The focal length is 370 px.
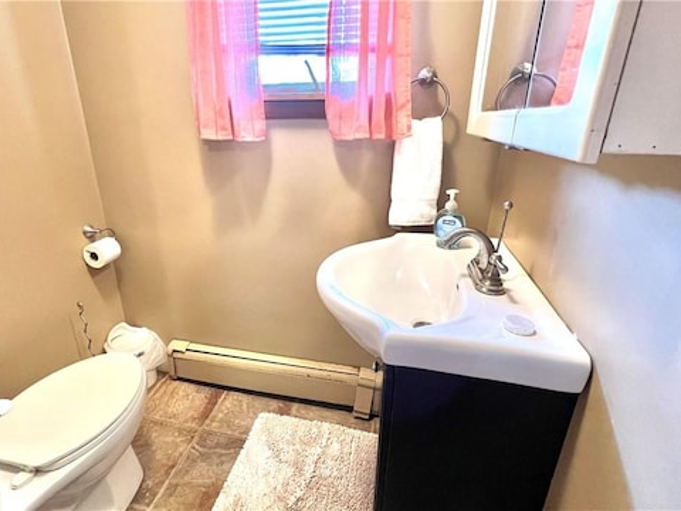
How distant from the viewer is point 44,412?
1.01 meters

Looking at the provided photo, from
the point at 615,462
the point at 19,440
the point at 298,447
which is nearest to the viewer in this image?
the point at 615,462

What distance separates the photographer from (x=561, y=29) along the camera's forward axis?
0.70 metres

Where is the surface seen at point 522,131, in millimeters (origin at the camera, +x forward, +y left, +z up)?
(664, -304, 210)

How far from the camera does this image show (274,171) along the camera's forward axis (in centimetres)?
137

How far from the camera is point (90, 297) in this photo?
1.46 metres

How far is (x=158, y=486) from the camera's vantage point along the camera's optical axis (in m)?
1.26

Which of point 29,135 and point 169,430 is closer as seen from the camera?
point 29,135

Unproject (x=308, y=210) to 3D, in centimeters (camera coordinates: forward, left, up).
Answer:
(141, 13, 17)

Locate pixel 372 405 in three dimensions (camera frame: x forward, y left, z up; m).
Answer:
(1.58, -0.13, -0.63)

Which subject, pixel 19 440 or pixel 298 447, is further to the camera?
pixel 298 447

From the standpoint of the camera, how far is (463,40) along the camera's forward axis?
118cm

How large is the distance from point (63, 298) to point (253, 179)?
865mm

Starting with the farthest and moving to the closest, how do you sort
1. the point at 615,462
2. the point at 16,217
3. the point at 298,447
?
the point at 298,447 > the point at 16,217 > the point at 615,462

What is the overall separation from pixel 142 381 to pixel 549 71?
4.34ft

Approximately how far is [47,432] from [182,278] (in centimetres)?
74

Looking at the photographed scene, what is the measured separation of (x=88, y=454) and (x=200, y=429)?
61 cm

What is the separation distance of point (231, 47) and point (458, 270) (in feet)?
3.20

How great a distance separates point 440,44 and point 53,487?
164 cm

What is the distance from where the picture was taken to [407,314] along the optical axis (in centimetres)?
114

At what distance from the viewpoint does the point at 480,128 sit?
99cm

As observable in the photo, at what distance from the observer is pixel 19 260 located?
1135 millimetres

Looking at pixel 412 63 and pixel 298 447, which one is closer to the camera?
pixel 412 63
